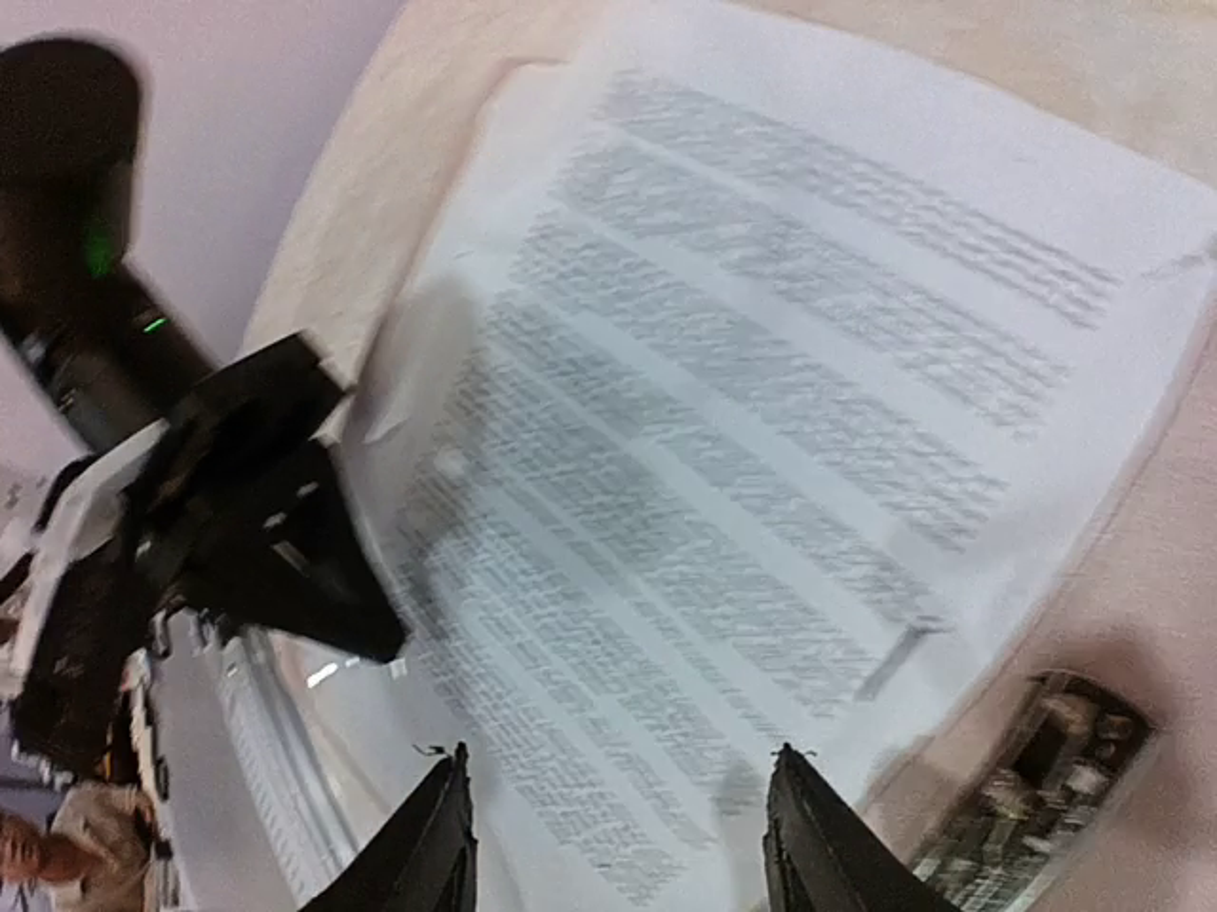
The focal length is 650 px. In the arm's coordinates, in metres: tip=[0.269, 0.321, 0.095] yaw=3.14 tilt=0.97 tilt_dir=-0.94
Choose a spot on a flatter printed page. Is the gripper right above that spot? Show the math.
Flatter printed page: at (822, 333)
Where the gripper would land: (826, 722)
Offset right in the image: about 0.009 m
Offset up in the image: about 0.106 m
Image right, in the arm's axes = (cos(yaw), sin(yaw)) = (cos(3.14), sin(3.14)) = (-1.000, 0.002)
Image up, in the arm's axes = (-sin(yaw), cos(yaw)) = (-0.002, -1.000)
Move = offset right * image right + offset up * image up = 0.009 * (-1.000, 0.002) + 0.106 * (-0.002, -1.000) = (-0.009, -0.106) m
New position = tip + move = (0.269, 0.321) + (-0.009, -0.106) = (0.260, 0.215) m
Length of the move = sqrt((-0.009)^2 + (-0.106)^2) = 0.106 m
Lined up (within 0.02 m)? 0.106 >= 0.02, so no
